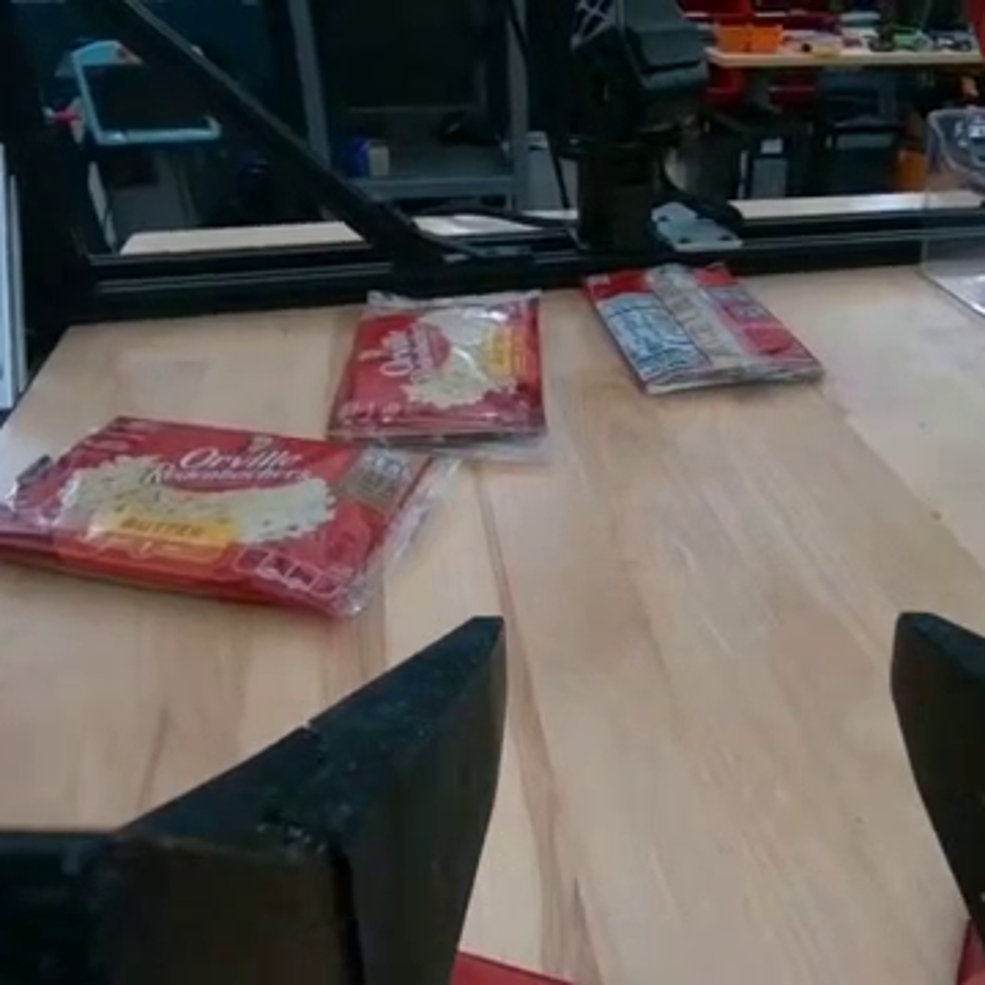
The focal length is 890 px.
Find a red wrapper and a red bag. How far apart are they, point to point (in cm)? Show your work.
Red wrapper: pixel (184, 507), depth: about 34.9 cm
Red bag: pixel (439, 384), depth: about 44.6 cm
Offset in the image plane: about 10.2 cm
Depth offset = 44.6 - 34.9 = 9.7 cm
Distance = sqrt(offset in the image plane^2 + depth offset^2) = sqrt(10.2^2 + 9.7^2) = 14.1 cm
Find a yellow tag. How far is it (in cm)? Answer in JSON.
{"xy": [124, 521], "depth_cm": 34.2}
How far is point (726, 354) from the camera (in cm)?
48.5
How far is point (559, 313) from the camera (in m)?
0.562
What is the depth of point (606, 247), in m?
0.603
